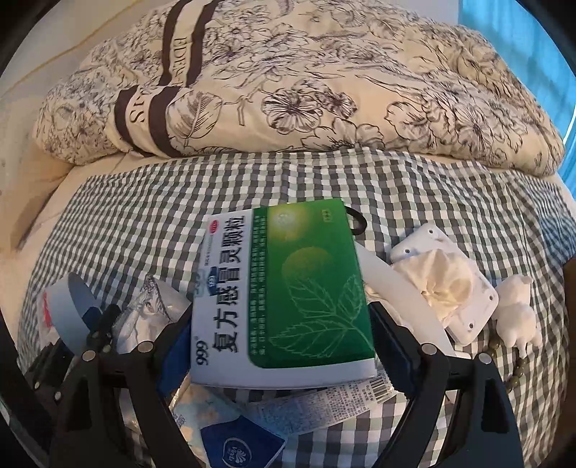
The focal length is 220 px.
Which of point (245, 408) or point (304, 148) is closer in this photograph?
point (245, 408)

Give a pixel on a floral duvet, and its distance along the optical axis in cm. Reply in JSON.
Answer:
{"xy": [306, 90], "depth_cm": 23.7}

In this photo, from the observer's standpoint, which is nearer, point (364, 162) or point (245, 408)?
point (245, 408)

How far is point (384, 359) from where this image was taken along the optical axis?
79 millimetres

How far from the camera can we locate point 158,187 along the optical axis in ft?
0.853

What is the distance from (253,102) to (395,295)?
0.264 metres

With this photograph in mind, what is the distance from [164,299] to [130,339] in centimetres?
4.3

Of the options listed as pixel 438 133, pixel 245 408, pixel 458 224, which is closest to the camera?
pixel 245 408

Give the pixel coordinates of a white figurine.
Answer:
(514,313)

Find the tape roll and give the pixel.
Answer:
(68, 309)

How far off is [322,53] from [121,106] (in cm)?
37.4

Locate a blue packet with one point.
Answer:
(242, 446)

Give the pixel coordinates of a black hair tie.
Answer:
[357, 223]

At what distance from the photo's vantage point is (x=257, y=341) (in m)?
0.079

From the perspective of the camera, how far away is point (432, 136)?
0.227m

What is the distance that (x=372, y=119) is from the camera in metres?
0.229

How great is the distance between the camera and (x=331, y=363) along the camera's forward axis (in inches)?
2.84

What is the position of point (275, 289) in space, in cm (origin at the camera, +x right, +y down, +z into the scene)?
(-0.5, 2.0, 9.1)

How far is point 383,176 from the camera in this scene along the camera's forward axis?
0.752 ft

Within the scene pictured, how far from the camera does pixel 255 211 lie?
116 mm

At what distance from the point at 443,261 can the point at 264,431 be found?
0.160 meters

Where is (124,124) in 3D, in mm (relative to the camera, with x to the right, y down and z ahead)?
(-269, -192, 253)
